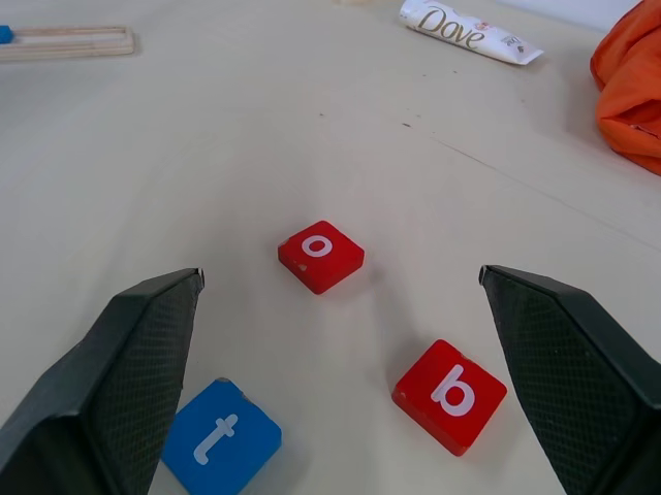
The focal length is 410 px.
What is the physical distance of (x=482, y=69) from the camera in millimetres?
376

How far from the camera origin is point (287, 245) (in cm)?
19.2

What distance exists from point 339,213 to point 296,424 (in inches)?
4.43

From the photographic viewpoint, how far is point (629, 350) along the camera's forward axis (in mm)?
62

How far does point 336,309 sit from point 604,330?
12.0 cm

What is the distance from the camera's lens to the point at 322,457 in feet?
0.442

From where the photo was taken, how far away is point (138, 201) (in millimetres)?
220

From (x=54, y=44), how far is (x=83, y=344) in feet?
1.299

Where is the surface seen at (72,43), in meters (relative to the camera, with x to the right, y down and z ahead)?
(-0.220, -0.178, 0.352)

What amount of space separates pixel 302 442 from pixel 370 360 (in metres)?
0.041

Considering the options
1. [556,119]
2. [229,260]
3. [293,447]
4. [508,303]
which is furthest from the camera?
[556,119]

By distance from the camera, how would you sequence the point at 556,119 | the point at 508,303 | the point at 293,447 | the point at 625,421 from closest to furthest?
the point at 625,421 < the point at 508,303 < the point at 293,447 < the point at 556,119

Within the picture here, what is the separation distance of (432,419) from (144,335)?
107mm

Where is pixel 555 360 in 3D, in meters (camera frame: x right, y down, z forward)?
(0.041, 0.020, 0.072)

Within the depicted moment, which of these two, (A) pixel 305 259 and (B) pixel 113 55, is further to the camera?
(B) pixel 113 55

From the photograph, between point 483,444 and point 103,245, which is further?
point 103,245

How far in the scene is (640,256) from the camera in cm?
21.7

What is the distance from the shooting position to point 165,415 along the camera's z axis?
77 mm

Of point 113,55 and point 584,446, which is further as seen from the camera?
point 113,55

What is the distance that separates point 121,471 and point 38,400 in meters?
0.016

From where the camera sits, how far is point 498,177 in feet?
0.837

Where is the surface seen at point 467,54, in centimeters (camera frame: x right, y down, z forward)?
(14.1, -19.2, 40.0)

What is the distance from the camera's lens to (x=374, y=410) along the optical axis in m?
0.148
